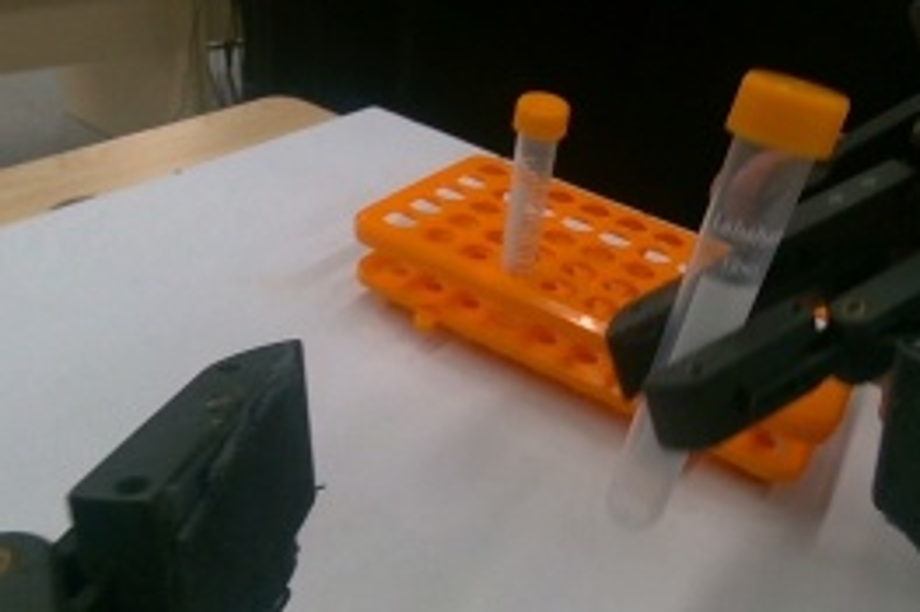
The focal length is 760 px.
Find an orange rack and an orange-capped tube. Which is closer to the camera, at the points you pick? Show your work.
Orange rack: pixel (536, 312), depth ≈ 34.3 cm
Orange-capped tube: pixel (540, 117), depth ≈ 29.8 cm
Comparison: 29.8 < 34.3
Closer: orange-capped tube
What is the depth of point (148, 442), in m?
0.075
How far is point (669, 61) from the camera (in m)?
1.051
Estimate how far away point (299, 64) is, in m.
1.400
